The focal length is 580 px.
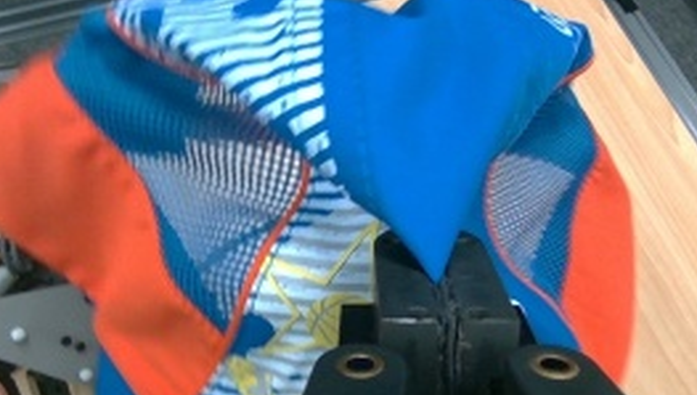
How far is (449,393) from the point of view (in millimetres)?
79

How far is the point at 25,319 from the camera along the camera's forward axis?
250 millimetres

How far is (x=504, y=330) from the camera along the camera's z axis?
7.7cm

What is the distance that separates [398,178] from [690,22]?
153.8 cm

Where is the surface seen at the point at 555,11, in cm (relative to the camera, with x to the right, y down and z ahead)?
(19.0, -17.0, 53.0)

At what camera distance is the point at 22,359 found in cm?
24.8

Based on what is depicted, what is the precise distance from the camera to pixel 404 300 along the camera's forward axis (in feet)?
0.276

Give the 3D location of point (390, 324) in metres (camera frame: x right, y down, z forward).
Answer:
(0.006, 0.018, 0.079)

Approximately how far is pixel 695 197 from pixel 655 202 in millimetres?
36

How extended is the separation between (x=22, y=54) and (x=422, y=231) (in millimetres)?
1343

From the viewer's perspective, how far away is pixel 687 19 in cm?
134.7

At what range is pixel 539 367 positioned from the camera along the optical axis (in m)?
0.070

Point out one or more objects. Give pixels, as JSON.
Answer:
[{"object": "cap", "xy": [438, 117]}]

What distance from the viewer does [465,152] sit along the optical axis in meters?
0.102

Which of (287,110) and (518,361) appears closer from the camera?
(518,361)
